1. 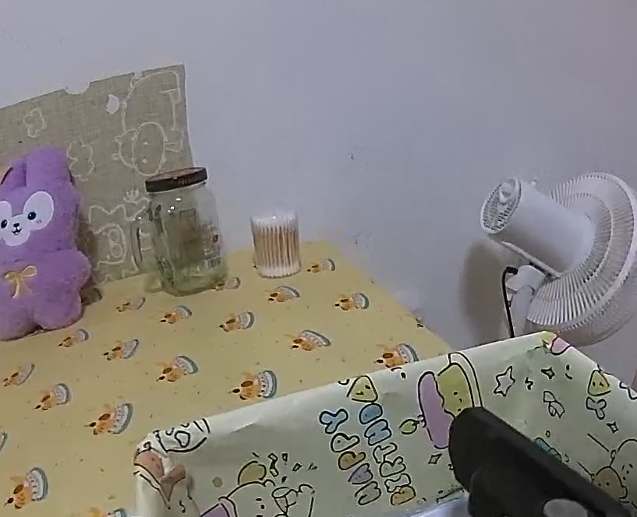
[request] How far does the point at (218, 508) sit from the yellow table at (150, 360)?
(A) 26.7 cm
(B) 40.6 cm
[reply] (A) 26.7 cm
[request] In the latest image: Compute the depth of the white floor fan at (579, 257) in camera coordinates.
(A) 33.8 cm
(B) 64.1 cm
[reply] (B) 64.1 cm
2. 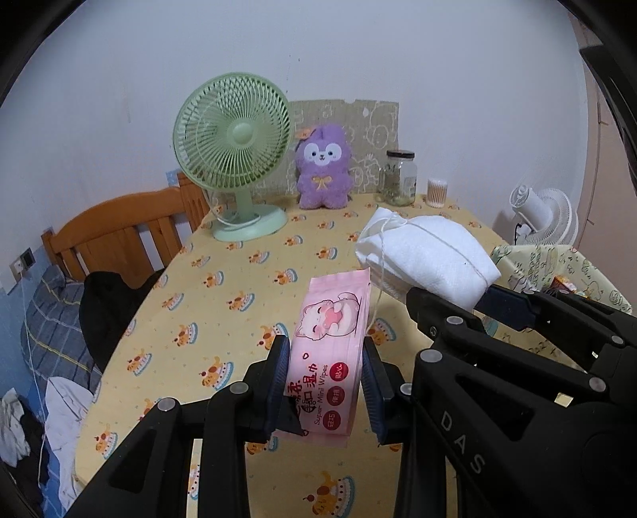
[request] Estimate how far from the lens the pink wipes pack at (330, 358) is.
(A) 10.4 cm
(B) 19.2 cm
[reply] (A) 10.4 cm
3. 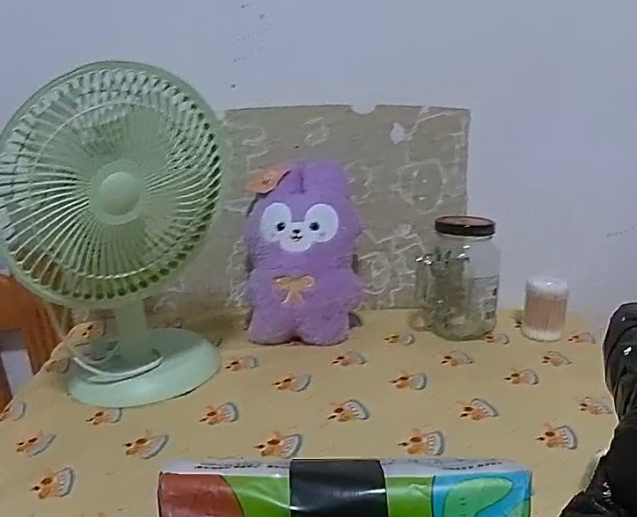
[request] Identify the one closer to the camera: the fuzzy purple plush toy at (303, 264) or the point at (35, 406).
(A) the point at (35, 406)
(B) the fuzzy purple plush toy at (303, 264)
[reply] (A) the point at (35, 406)
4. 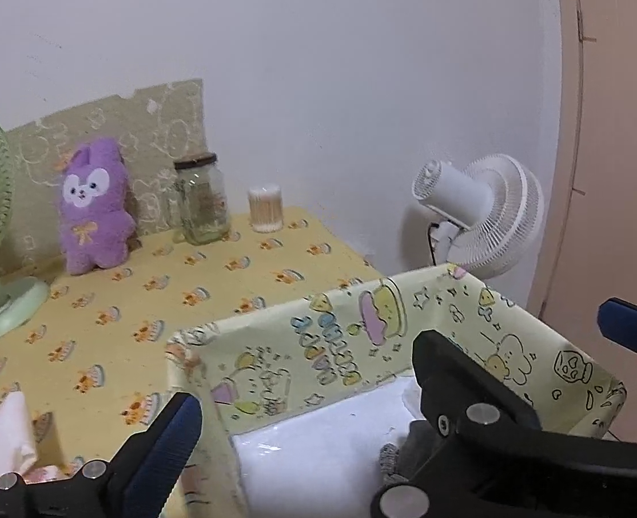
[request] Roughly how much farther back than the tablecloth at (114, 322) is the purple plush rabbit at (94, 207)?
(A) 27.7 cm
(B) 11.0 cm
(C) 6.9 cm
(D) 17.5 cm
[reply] (B) 11.0 cm
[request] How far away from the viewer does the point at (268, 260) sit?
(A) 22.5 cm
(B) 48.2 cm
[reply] (B) 48.2 cm
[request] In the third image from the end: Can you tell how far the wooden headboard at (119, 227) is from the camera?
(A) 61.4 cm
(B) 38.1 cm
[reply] (A) 61.4 cm
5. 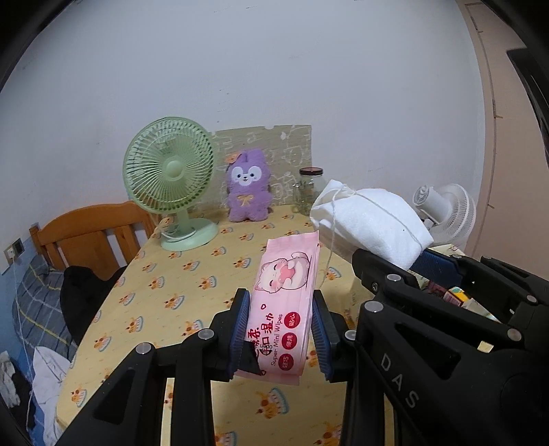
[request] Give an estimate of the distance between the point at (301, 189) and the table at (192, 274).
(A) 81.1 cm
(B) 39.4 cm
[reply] (B) 39.4 cm
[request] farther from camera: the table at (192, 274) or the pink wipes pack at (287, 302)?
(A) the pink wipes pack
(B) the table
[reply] (B) the table
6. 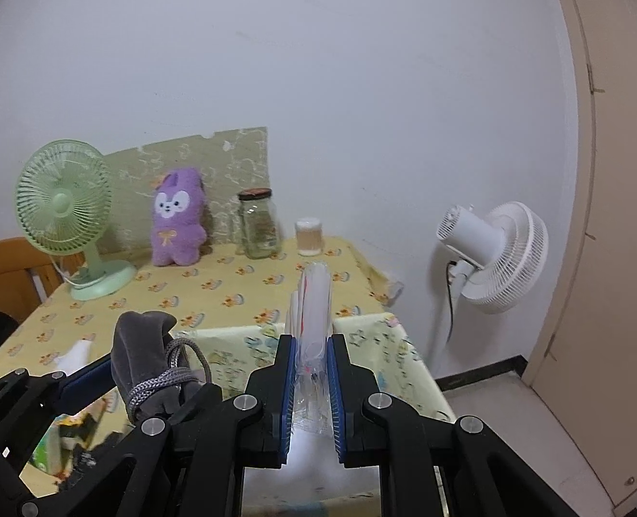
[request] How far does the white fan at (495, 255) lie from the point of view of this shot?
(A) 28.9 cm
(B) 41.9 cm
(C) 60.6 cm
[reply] (C) 60.6 cm
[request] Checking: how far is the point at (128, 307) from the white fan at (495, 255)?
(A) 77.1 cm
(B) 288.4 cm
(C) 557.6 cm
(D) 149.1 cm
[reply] (A) 77.1 cm
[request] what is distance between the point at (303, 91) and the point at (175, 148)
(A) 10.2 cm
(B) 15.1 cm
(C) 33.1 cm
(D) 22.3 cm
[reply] (C) 33.1 cm
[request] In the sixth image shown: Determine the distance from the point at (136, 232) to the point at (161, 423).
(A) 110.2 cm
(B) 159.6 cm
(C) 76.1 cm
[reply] (C) 76.1 cm
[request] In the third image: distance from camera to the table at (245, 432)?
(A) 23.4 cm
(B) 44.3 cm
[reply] (B) 44.3 cm
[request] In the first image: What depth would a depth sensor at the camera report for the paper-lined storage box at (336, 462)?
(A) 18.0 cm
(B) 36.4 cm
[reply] (A) 18.0 cm
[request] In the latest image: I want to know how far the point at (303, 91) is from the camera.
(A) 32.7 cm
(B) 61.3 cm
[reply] (B) 61.3 cm
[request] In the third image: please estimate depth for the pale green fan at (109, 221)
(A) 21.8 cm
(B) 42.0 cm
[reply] (B) 42.0 cm
